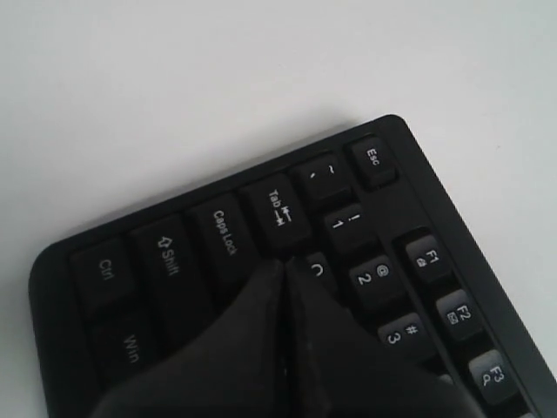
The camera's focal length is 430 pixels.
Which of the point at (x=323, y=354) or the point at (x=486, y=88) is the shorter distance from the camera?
The point at (x=323, y=354).
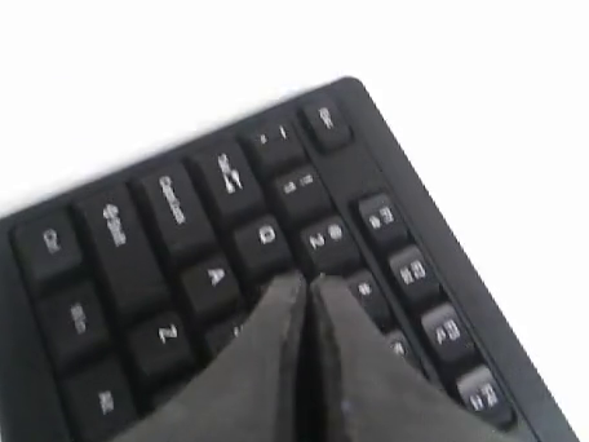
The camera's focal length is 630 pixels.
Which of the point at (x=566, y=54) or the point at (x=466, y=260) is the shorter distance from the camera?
The point at (x=466, y=260).
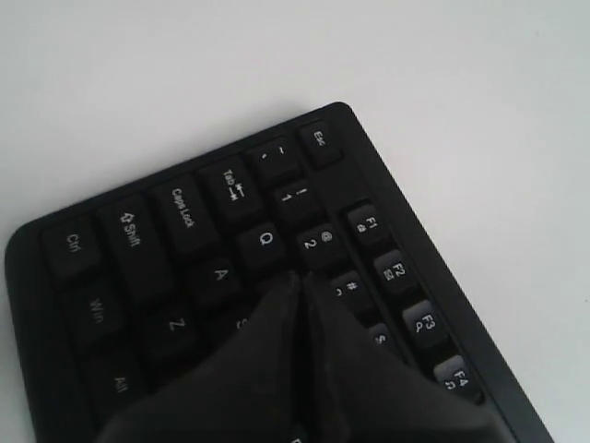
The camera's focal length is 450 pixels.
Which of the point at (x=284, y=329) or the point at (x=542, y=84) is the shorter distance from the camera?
The point at (x=284, y=329).
